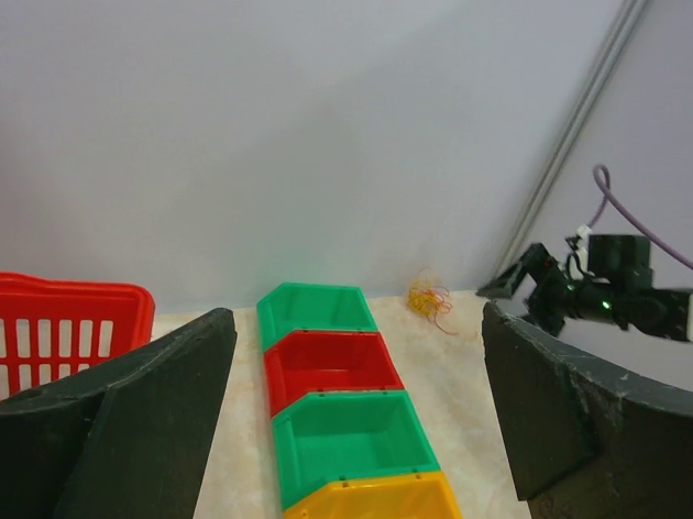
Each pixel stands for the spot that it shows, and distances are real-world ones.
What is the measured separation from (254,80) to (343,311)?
0.41 metres

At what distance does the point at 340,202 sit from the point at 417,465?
0.45m

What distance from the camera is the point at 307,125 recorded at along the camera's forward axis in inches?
26.09

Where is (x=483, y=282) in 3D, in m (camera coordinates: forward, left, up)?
(1.089, -0.349, -0.057)

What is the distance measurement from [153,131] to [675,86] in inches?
33.94

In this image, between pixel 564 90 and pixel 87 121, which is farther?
pixel 564 90

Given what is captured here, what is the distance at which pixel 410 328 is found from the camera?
33.86 inches

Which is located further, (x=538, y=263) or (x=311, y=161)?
(x=311, y=161)

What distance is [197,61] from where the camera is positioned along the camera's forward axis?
1.810 ft

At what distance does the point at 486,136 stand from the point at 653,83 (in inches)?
12.08

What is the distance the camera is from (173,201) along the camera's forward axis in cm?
63.7

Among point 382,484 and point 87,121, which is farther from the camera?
point 87,121

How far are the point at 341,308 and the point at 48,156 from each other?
49.0cm

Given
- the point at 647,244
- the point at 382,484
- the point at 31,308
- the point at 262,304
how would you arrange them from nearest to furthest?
the point at 31,308 → the point at 382,484 → the point at 647,244 → the point at 262,304

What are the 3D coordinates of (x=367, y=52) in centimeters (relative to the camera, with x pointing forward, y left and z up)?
(63.9, -3.2, 30.9)

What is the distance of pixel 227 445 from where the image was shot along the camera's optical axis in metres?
0.54

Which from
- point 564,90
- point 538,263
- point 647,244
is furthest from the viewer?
point 564,90

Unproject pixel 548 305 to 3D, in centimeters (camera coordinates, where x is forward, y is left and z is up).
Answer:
(62.4, -29.7, -6.7)

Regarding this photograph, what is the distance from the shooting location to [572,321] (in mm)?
916

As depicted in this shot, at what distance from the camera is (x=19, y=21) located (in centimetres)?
46.3

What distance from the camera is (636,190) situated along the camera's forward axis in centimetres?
79.7

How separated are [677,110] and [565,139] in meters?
0.20

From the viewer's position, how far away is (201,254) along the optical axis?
70.5 cm
